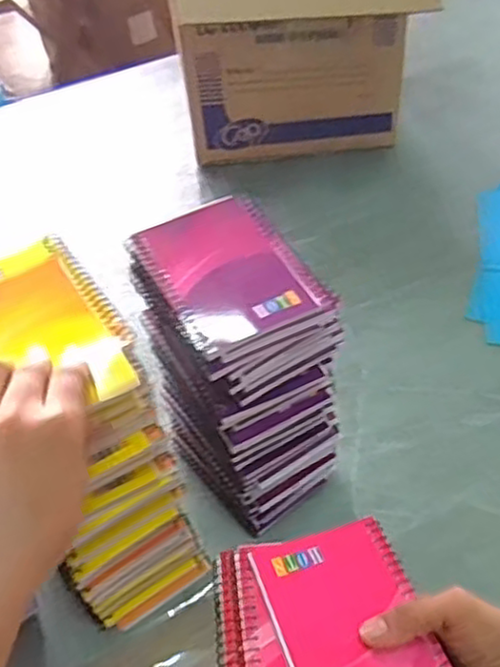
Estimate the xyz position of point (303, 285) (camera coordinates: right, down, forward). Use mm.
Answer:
(37, -30, 447)

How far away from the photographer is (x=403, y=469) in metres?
0.616

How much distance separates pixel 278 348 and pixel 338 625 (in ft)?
0.561

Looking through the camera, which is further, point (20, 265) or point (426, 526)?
point (426, 526)

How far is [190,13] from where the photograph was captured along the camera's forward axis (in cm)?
83.0

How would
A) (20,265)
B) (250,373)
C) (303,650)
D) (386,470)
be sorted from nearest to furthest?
1. (303,650)
2. (250,373)
3. (20,265)
4. (386,470)

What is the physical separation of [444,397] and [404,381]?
43 millimetres

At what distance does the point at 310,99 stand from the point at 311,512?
1.847 ft

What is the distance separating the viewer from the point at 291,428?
1.685 feet

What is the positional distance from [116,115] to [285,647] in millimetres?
1069

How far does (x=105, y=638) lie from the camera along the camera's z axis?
58.3 centimetres

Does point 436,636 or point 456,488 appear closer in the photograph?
point 436,636

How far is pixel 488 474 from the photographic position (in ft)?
1.989

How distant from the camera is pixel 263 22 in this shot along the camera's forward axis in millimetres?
842

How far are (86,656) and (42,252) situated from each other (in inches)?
12.86

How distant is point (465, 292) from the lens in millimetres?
772

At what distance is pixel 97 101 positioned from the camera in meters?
1.269

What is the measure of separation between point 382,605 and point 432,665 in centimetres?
4.2

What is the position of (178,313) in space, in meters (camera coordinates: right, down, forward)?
(-0.043, -0.011, 0.443)

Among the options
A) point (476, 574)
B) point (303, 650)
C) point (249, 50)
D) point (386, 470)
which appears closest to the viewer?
point (303, 650)

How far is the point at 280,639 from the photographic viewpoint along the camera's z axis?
0.362m

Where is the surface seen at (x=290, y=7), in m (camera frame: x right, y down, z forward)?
(0.052, -0.383, 0.828)

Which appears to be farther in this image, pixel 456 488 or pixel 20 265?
pixel 456 488
